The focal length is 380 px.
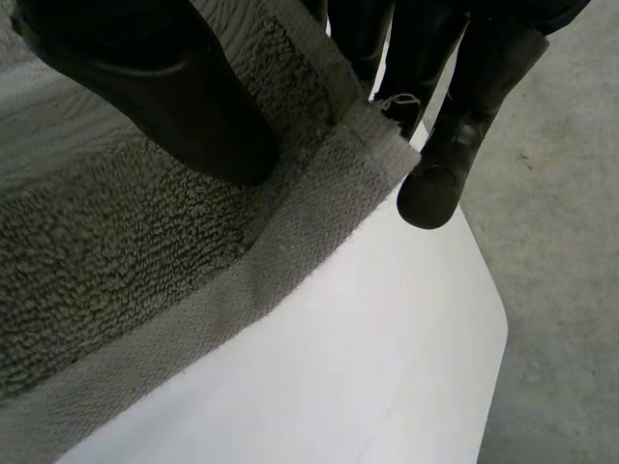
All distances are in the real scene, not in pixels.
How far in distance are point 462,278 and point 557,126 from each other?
0.804 feet

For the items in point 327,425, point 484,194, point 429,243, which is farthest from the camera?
point 484,194

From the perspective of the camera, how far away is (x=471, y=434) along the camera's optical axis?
0.38 m

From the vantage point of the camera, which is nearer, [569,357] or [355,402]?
[355,402]

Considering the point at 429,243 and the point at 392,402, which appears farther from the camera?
the point at 429,243

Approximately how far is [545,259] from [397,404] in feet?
1.33

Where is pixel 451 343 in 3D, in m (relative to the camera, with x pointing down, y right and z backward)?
(0.123, 0.156, -0.407)

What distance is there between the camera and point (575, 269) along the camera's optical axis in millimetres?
548

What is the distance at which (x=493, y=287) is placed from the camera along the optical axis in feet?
1.98

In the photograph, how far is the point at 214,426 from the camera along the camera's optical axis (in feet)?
0.58

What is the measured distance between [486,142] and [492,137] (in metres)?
0.01

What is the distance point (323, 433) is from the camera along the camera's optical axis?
9.00 inches

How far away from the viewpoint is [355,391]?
0.857 ft

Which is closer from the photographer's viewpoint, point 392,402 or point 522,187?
point 392,402

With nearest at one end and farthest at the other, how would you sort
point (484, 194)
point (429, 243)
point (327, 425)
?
1. point (327, 425)
2. point (429, 243)
3. point (484, 194)

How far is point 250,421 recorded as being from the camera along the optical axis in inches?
7.62

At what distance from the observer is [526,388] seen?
638mm

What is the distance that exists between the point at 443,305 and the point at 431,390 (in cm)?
10.6

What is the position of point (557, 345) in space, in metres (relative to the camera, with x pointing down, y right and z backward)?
(0.183, 0.394, -0.591)

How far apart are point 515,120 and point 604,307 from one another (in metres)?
0.30

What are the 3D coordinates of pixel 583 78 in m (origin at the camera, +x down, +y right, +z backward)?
(-0.192, 0.355, -0.482)

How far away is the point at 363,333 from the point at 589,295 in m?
0.45

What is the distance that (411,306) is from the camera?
360 millimetres
